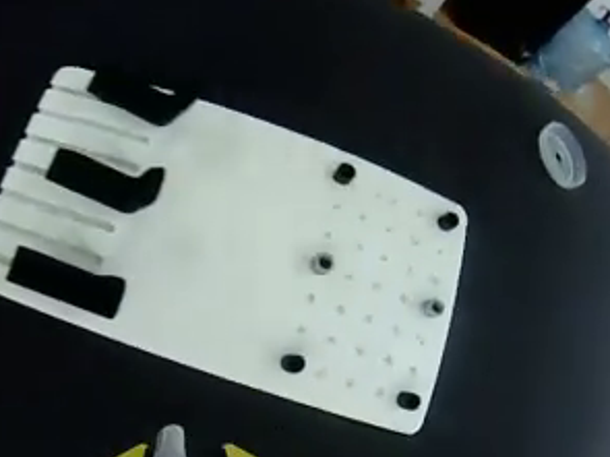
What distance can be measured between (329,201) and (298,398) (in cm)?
12.0

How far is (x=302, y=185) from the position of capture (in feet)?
0.895

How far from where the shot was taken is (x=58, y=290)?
19.7 centimetres

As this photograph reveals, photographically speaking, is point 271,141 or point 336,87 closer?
point 271,141

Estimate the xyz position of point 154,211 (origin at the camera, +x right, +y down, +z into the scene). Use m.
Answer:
(-0.086, -0.011, 0.242)

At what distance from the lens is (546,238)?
339 mm

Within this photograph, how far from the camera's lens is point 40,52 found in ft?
0.837

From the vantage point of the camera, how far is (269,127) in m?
0.277

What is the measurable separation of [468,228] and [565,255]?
120 mm

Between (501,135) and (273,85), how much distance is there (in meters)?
0.201

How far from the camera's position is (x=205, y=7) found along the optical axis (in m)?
0.301

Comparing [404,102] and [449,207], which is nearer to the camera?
[449,207]

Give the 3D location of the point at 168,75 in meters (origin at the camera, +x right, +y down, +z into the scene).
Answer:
(-0.087, -0.107, 0.275)

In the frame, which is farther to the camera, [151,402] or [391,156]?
[391,156]

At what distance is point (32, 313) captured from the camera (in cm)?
21.1

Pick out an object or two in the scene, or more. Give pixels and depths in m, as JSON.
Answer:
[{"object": "white board", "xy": [226, 257], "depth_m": 0.247}]

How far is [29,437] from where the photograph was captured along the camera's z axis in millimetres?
192

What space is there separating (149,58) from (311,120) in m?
0.119
